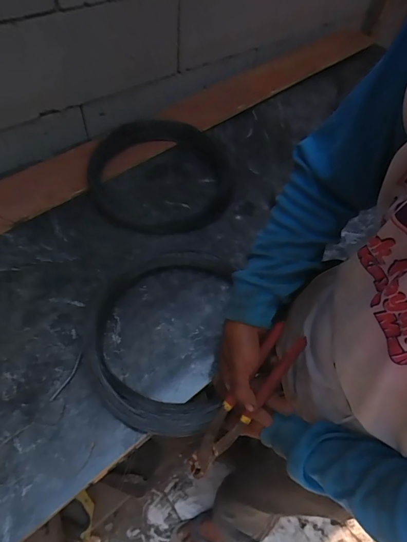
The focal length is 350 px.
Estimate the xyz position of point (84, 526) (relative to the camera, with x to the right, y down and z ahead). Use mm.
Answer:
(-329, 704, 960)

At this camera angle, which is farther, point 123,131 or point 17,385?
point 123,131

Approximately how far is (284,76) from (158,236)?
30.60 inches

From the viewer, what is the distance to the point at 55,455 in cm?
46.4

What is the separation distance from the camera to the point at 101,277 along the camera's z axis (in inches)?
24.17

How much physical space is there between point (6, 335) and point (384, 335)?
20.77 inches

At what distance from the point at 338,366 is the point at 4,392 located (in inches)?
17.84

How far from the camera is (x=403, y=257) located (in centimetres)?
28.0

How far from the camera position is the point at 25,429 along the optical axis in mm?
475

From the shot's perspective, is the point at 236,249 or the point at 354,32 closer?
the point at 236,249

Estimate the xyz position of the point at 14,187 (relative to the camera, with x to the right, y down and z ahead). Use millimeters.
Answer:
(-355, -157, 654)

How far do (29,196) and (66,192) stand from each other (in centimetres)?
6.8

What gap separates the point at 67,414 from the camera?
0.49 m

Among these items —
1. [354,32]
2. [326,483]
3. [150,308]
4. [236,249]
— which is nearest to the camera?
[326,483]

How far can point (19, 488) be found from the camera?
44.1 centimetres

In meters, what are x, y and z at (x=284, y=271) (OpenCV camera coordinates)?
(0.100, 0.000, 0.429)

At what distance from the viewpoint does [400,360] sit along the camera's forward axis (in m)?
0.28

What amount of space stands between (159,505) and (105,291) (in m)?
0.83

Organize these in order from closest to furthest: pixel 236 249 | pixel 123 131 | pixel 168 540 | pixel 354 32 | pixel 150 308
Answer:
pixel 150 308, pixel 236 249, pixel 123 131, pixel 168 540, pixel 354 32

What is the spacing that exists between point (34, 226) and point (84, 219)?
0.300ft

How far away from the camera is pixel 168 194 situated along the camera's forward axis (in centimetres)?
74.0

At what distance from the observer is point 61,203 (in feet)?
2.23

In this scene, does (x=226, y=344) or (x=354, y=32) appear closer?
(x=226, y=344)
